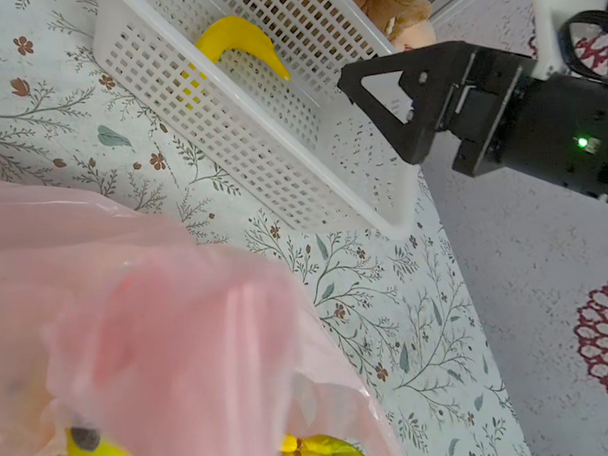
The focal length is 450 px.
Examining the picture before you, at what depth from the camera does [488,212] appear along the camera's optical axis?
0.770 m

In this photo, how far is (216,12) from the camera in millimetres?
499

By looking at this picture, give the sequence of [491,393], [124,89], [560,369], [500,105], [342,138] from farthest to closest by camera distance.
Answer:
[560,369] → [491,393] → [342,138] → [124,89] → [500,105]

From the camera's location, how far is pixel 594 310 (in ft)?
2.288

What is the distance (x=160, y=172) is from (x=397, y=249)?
1.097 feet

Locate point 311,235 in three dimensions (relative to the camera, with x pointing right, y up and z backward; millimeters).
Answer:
(3, -7, -493)

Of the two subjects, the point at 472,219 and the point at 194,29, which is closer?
the point at 194,29

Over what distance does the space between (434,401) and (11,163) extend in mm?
490

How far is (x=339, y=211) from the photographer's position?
404 mm

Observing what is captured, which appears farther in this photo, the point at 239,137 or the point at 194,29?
the point at 194,29

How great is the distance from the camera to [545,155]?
0.285m

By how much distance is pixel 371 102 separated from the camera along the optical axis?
318 millimetres

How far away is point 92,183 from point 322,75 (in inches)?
13.33

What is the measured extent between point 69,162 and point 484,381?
0.562 m

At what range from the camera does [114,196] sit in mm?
333

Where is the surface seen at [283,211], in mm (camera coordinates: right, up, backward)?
(-24, 15, -445)

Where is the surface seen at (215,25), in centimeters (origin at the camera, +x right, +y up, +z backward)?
(-9.9, 20.9, -48.1)

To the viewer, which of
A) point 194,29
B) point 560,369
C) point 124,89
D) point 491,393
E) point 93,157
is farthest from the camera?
point 560,369

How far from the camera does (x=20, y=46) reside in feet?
1.041

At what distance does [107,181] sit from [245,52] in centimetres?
25.2

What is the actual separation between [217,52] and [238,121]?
0.165 meters

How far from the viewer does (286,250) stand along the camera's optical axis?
0.457m

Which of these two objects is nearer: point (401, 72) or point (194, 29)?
point (401, 72)
